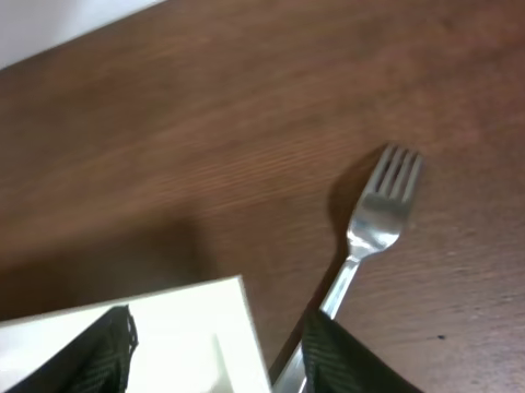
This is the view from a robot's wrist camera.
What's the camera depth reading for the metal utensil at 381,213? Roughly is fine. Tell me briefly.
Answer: Looks like 21 cm.
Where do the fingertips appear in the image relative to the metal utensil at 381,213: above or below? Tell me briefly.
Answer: The fingertips appear below the metal utensil at 381,213 in the image.
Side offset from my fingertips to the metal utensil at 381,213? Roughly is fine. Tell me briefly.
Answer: Probably 10 cm to the right.
